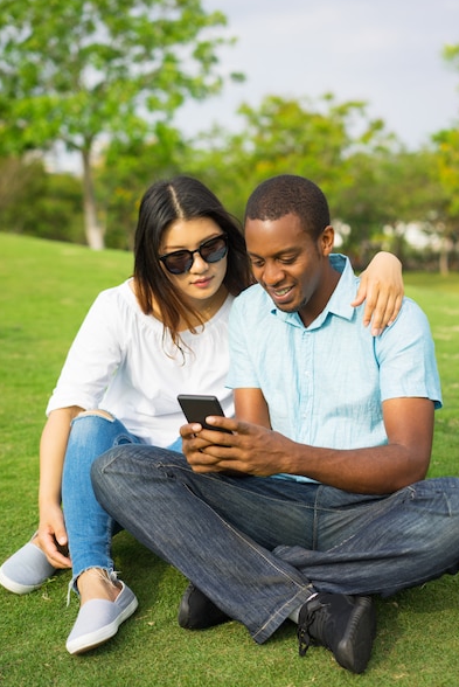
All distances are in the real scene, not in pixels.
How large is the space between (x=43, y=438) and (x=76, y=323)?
762 centimetres

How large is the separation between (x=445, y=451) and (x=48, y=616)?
2972 mm

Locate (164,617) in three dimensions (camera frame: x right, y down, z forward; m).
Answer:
(-0.25, 1.05, 3.20)

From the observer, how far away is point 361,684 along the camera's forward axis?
2670 mm

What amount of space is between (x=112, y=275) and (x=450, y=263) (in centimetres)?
4915

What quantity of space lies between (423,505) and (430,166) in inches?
1743

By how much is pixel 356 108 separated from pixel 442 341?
2652 centimetres

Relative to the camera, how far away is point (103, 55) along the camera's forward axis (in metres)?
30.4

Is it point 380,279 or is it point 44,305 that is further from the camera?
point 44,305

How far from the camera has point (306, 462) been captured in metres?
2.88

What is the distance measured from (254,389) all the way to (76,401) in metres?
0.78

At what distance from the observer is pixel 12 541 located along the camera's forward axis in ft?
12.9

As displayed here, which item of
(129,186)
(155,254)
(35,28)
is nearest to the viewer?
(155,254)

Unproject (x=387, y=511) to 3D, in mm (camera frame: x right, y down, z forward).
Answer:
(562, 597, 2982)

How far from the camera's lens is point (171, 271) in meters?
3.72

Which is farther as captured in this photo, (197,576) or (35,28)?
(35,28)

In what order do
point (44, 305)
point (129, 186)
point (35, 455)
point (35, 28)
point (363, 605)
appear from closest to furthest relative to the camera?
point (363, 605) → point (35, 455) → point (44, 305) → point (35, 28) → point (129, 186)

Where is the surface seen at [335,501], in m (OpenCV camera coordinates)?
(0.41, 0.60, 3.20)

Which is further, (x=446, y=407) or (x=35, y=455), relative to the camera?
(x=446, y=407)

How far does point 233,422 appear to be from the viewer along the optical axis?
282 cm

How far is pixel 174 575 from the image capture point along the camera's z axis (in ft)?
11.8

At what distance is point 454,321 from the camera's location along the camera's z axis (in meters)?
12.3

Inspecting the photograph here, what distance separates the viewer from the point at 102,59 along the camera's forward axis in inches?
1196
